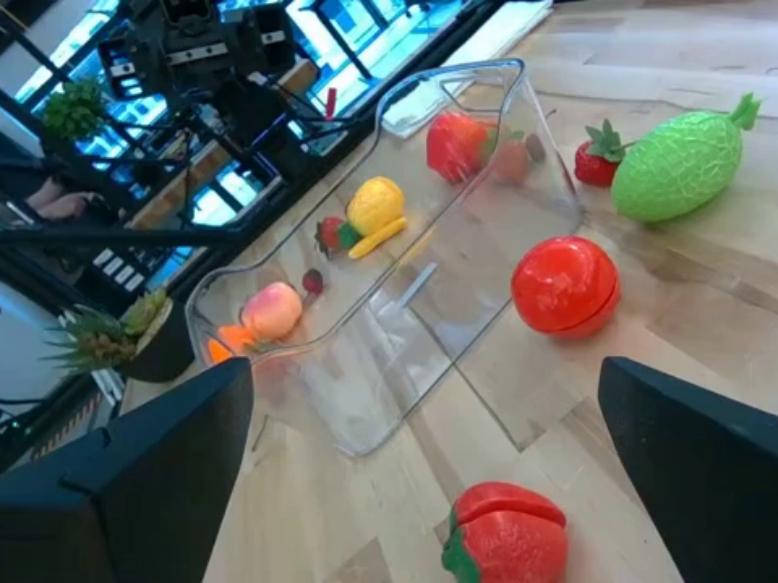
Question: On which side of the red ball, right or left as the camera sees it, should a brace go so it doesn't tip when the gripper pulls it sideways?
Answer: left

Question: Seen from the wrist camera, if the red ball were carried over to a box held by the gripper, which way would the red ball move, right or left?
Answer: left

